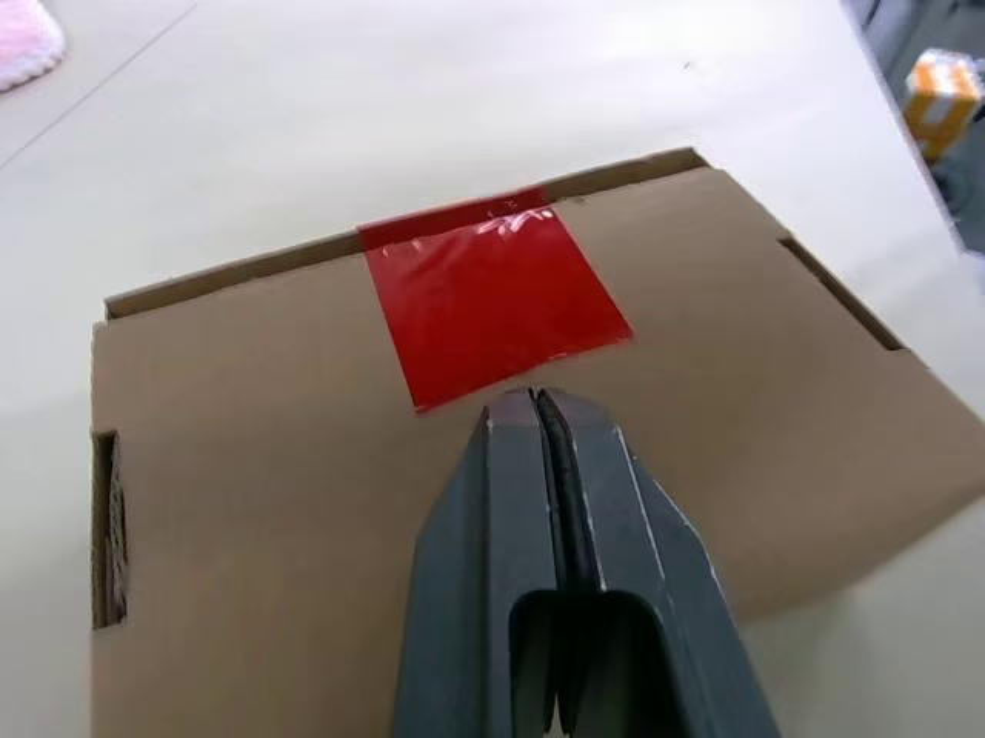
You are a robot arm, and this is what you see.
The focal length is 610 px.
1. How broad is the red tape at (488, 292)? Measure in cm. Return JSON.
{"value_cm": 4.7}
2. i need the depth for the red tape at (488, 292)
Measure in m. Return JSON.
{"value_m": 0.131}
